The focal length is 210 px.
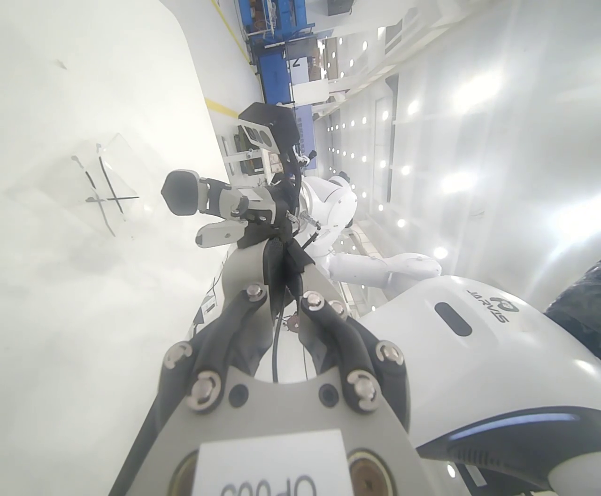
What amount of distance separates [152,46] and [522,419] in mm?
852

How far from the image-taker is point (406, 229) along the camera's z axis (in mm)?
5076

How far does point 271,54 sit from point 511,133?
15.668 feet

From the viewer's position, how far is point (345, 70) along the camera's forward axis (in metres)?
5.641

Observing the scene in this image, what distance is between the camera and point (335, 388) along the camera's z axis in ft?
0.207

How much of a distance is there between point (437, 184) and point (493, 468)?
505.6cm

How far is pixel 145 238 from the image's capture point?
0.335 metres

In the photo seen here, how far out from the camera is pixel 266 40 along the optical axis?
4.441 metres

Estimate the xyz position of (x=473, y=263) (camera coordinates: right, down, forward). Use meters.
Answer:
(3.389, 0.311, 3.853)

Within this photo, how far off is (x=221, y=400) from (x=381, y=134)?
6.583m

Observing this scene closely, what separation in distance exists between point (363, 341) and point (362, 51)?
733.1 centimetres

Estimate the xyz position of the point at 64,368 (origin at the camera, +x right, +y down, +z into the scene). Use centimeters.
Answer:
(-22.1, 12.0, 20.6)

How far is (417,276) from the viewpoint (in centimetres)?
52.7

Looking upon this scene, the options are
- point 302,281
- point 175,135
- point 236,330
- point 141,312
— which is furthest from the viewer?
point 175,135

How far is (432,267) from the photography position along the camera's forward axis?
1.761 ft

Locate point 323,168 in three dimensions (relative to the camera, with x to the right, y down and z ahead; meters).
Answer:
(1.082, -2.428, 6.522)

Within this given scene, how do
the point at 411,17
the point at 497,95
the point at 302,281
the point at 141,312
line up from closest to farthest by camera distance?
the point at 302,281 < the point at 141,312 < the point at 497,95 < the point at 411,17

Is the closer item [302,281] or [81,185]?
[302,281]

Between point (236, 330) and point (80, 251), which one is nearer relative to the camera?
point (236, 330)

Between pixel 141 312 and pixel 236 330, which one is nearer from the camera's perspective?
pixel 236 330

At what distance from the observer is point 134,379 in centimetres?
28.0

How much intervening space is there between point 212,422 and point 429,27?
587.1 cm

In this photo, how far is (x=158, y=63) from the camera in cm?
43.5
